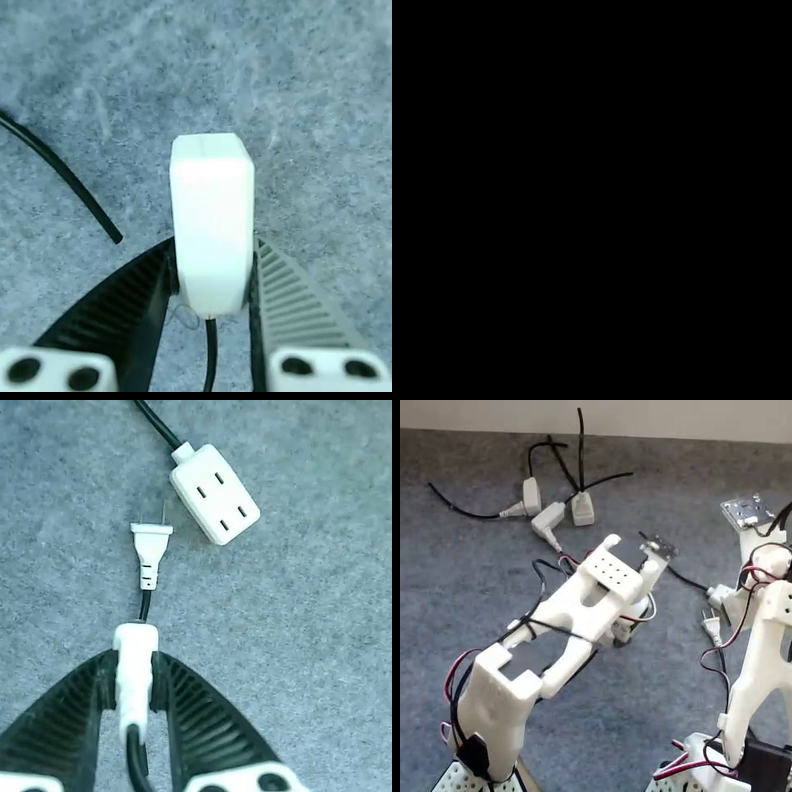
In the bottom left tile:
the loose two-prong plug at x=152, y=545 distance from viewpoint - 8 in
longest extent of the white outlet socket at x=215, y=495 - 2 in
